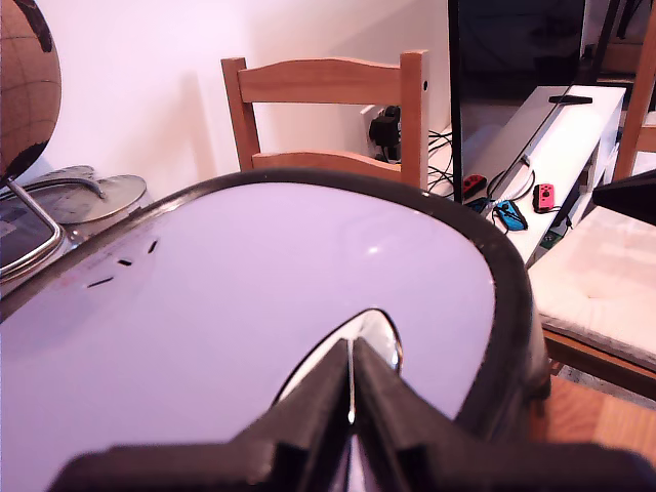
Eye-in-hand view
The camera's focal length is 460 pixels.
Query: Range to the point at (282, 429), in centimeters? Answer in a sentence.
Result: The range from the camera to the point at (282, 429) is 8.4 cm.
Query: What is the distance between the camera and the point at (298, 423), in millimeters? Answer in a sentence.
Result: The point at (298, 423) appears at a camera distance of 86 mm.
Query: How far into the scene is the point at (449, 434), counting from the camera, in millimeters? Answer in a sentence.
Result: The distance between the lens and the point at (449, 434) is 81 mm.
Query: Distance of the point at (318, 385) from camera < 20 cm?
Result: Yes
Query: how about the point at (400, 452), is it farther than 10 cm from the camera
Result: No
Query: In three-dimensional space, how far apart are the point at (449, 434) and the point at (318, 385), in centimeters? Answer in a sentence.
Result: Going straight from the point at (449, 434) to the point at (318, 385) covers 3.1 cm.
